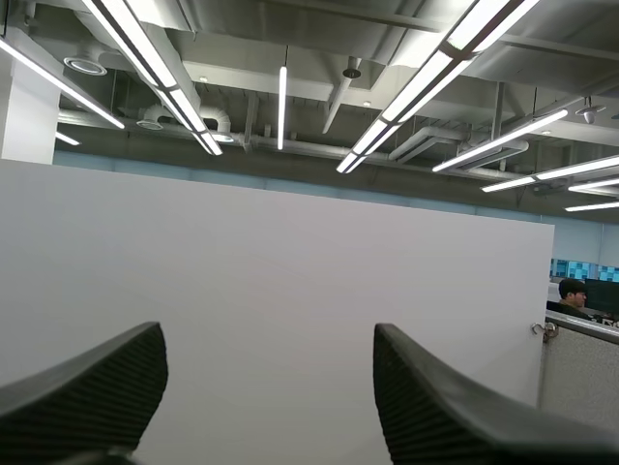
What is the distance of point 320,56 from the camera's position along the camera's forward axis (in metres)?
3.618

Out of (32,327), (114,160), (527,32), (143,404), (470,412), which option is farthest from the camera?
(114,160)

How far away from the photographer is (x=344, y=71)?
8.339ft

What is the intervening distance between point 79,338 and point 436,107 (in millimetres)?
4085

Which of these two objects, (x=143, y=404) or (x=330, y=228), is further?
(x=330, y=228)

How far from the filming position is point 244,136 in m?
4.701

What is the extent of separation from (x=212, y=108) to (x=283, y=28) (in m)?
2.604

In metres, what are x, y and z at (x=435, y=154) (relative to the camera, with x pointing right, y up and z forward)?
(1.597, 1.056, 4.824)

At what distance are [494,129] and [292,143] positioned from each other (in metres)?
2.313

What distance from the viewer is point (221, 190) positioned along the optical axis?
0.505 meters

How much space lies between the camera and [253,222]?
0.509 metres

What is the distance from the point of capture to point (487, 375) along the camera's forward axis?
542mm

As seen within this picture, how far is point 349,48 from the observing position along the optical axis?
231.0 centimetres

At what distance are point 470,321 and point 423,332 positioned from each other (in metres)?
0.073

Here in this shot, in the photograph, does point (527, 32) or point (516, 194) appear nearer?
point (527, 32)

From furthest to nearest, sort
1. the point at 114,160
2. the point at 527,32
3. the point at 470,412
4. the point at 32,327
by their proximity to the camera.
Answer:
the point at 114,160, the point at 527,32, the point at 32,327, the point at 470,412

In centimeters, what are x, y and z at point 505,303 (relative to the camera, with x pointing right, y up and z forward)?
(28.3, -9.8, 54.5)

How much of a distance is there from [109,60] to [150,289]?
346.5 centimetres

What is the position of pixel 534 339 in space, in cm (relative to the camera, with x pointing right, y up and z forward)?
(32.9, -15.2, 54.9)

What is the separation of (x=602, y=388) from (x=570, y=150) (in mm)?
5399

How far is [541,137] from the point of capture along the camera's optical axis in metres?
4.796

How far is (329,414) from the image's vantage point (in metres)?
0.520

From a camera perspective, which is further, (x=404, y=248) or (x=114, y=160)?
(x=114, y=160)
